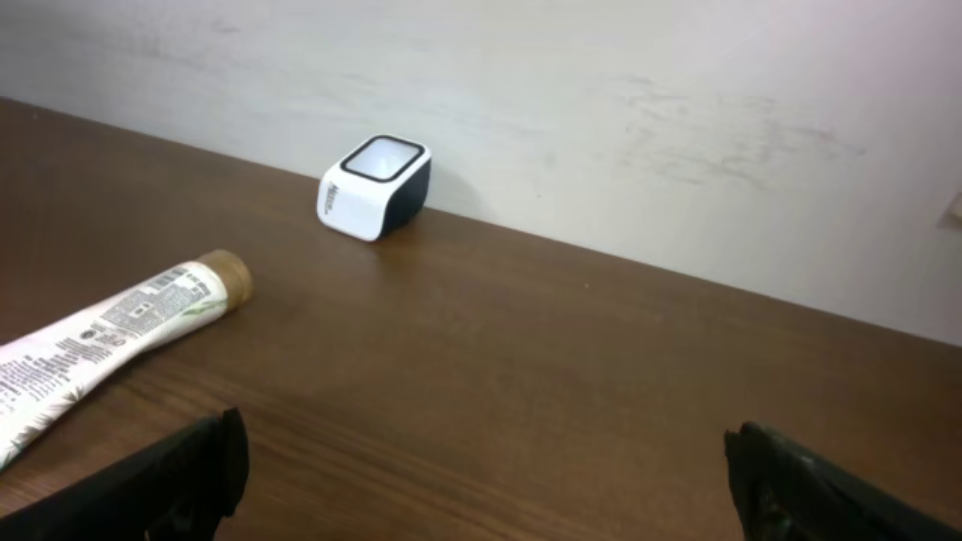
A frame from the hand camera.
Q1. The white tube: how far in front of the fingers, along the direction the hand points?
A1. ~15.5 cm

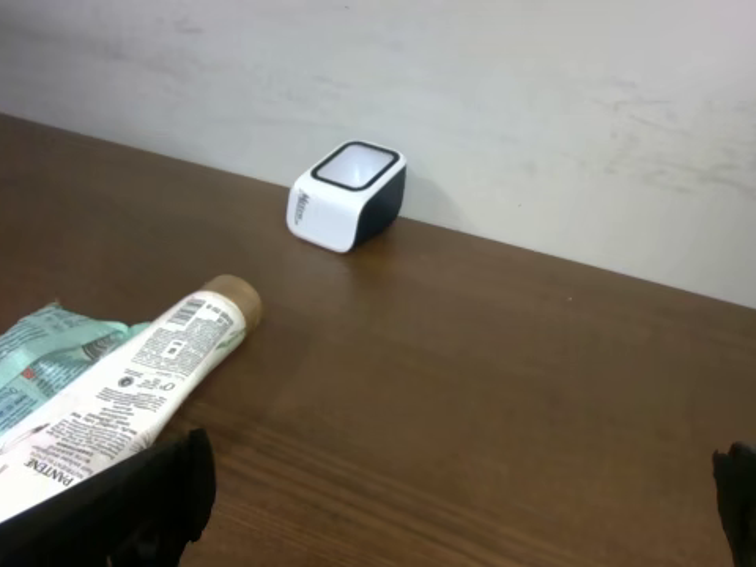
Q2. The white tube: how far in front of the fingers, along the direction the hand points?
A2. ~13.8 cm

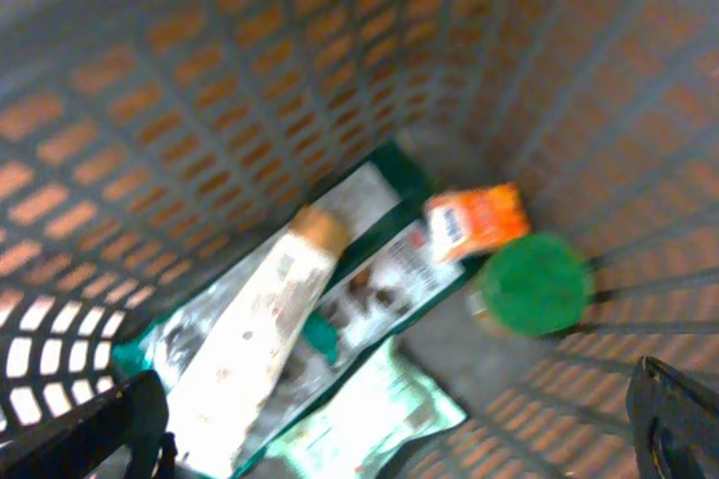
Q3. The orange packet: how far in front of the fingers, along the direction the hand points?
A3. ~24.6 cm

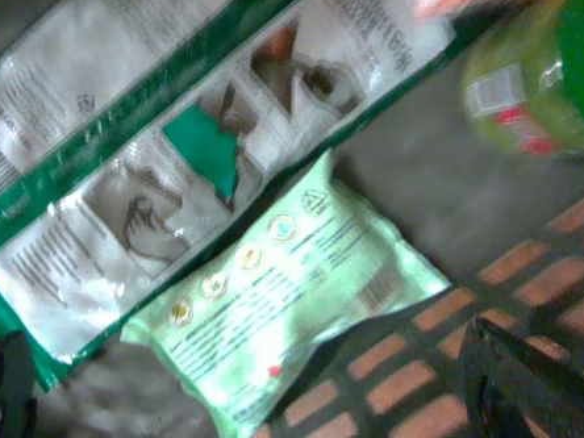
Q4. The green-lidded jar: how far in front of the fingers, along the direction the hand points?
A4. ~8.9 cm

